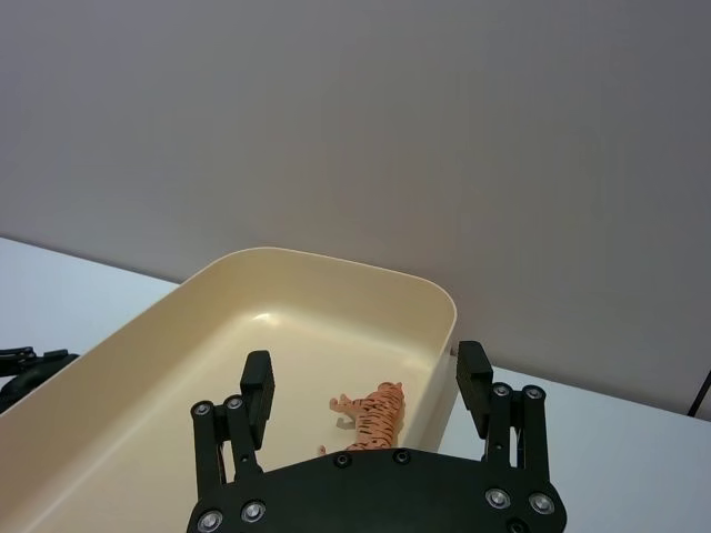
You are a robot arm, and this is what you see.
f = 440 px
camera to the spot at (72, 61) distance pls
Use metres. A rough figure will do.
0.42 metres
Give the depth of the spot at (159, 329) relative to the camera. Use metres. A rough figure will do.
0.38 metres
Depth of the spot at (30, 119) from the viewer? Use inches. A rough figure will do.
19 inches
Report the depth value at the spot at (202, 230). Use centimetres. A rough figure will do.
48 centimetres
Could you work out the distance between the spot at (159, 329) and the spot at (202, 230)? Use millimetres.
136 millimetres
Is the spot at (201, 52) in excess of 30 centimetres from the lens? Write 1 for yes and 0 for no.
1
